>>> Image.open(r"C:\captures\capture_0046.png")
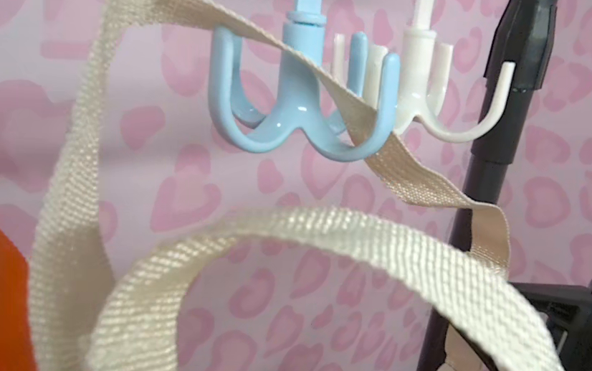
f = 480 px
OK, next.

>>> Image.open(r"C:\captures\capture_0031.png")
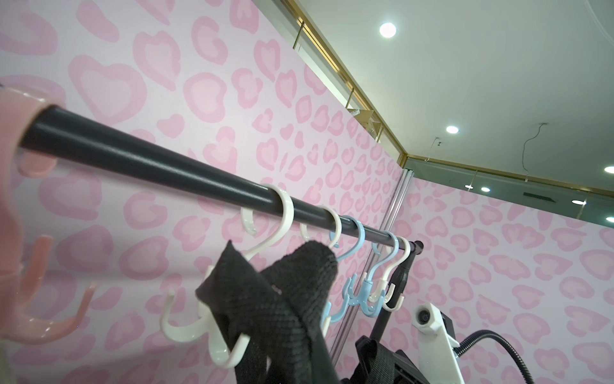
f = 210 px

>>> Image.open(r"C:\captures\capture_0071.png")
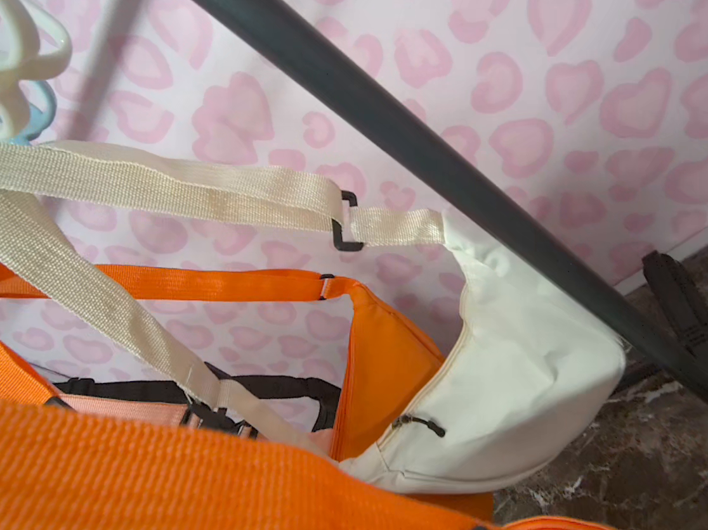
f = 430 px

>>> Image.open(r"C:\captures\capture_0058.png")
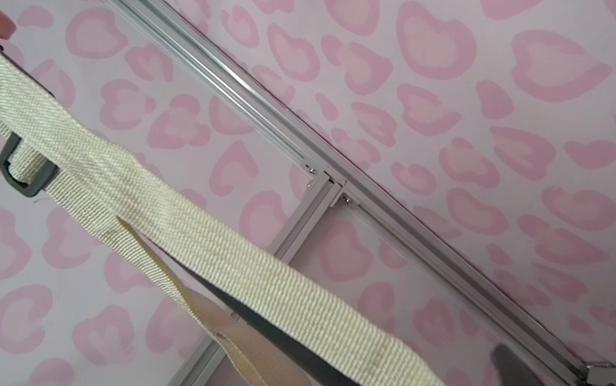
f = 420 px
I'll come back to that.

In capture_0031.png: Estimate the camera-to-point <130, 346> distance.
Approx. 359 mm.
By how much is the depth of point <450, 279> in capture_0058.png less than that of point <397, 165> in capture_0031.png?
327 mm.
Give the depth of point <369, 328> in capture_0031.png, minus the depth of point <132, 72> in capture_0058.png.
296 mm.
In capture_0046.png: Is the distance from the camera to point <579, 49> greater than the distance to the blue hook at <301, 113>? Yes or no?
Yes.
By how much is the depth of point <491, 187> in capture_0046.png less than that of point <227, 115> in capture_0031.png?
87 mm.
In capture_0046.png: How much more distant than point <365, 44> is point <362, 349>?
Approx. 517 mm.
